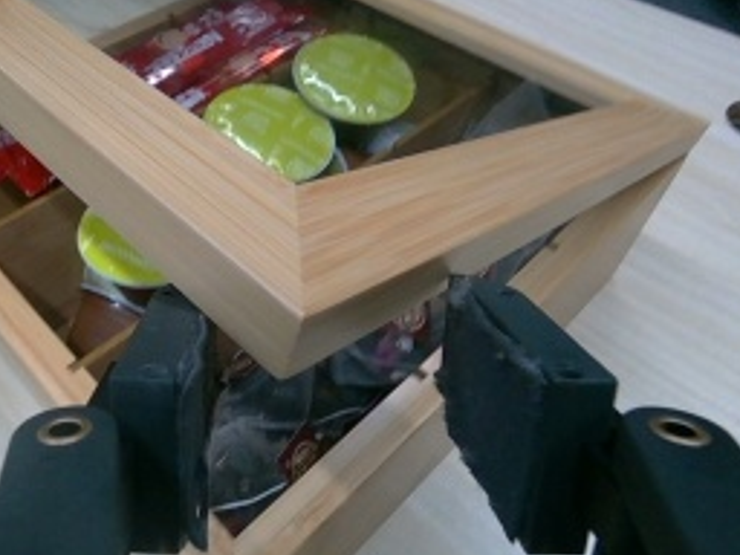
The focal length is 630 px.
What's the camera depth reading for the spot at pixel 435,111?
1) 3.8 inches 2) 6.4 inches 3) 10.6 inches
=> 3) 10.6 inches
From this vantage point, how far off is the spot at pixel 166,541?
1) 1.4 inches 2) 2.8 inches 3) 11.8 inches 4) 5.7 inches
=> 2) 2.8 inches
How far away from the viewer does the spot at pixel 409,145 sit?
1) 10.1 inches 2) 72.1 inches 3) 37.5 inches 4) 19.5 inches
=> 1) 10.1 inches
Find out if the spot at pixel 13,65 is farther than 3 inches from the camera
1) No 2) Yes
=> 2) Yes
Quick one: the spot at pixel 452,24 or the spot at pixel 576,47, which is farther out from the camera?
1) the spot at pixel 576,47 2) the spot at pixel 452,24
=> 1) the spot at pixel 576,47
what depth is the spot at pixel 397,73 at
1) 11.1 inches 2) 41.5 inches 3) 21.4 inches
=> 1) 11.1 inches
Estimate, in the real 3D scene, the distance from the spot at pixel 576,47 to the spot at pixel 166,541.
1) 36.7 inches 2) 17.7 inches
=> 2) 17.7 inches
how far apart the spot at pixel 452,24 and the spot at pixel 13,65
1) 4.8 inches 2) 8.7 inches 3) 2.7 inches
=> 2) 8.7 inches
